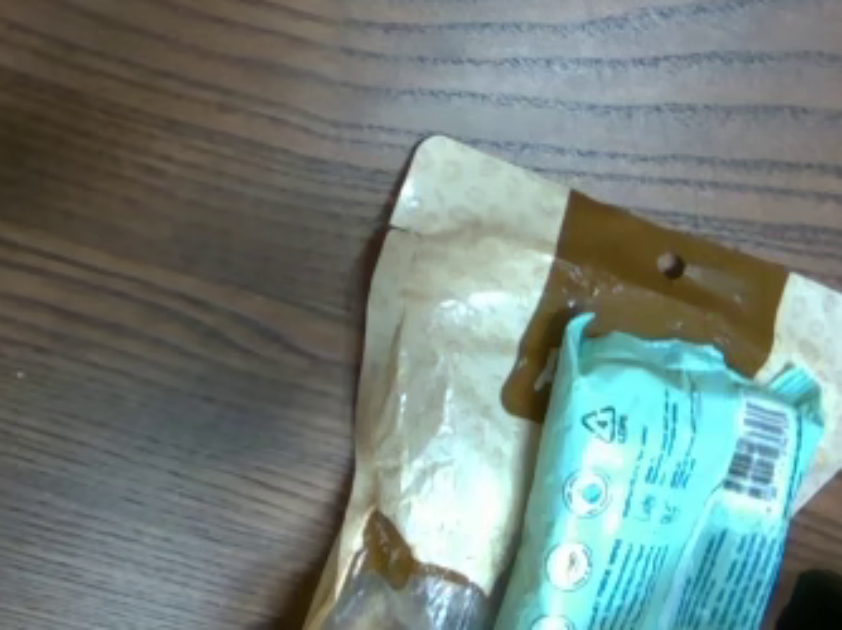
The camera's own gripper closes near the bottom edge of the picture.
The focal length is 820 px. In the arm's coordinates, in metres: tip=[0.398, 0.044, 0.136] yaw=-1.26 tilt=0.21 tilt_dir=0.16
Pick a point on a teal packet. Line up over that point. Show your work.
Teal packet: at (679, 444)
Going straight down, the gripper lands at: (326, 319)
Gap right in the picture ≈ 0.087 m
Gap up in the picture ≈ -0.022 m
Picture right, in the arm's axes = (cos(yaw), sin(yaw)) = (cos(-1.26), sin(-1.26)) = (0.306, -0.952)
Picture up, in the arm's axes = (-sin(yaw), cos(yaw)) = (0.952, 0.306)
Move = gap right × picture right + gap up × picture up = 0.087 × (0.306, -0.952) + (-0.022) × (0.952, 0.306) = (0.006, -0.090) m
Goal = tip + move = (0.398, 0.044) + (0.006, -0.090) = (0.404, -0.046) m
Distance to move = √(0.006² + (-0.090)²) = 0.090 m
Lined up before moving (within 0.02 m)? 0.090 ≥ 0.02, so no
